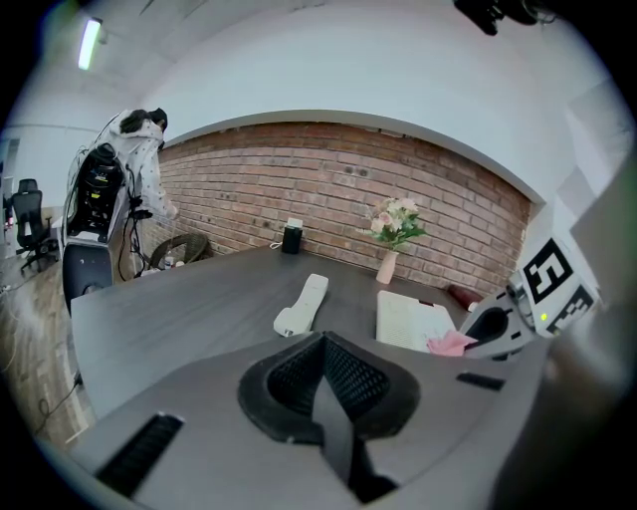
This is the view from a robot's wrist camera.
Tell me how far into the scene the point at x=292, y=137 sits, measured from the camera. Answer in cm. Answer: 68.4 centimetres
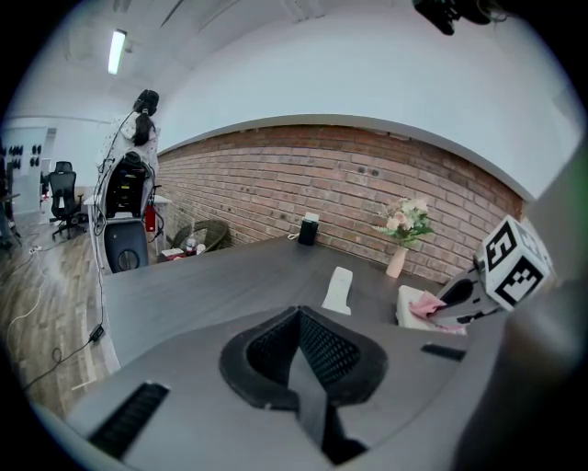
Tell me how far into the scene the point at x=335, y=298 sits, measured from the camera. Answer in cm. Answer: 26.6 centimetres
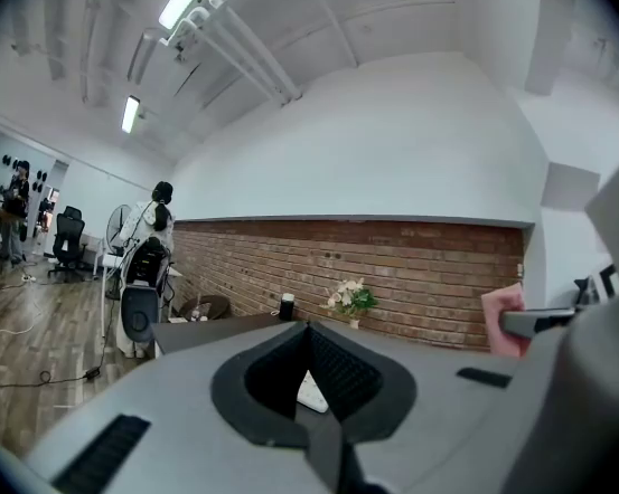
Tell me how far into the scene the point at x=330, y=349 sits, measured from the camera. Answer in cm. Answer: 8.1 centimetres
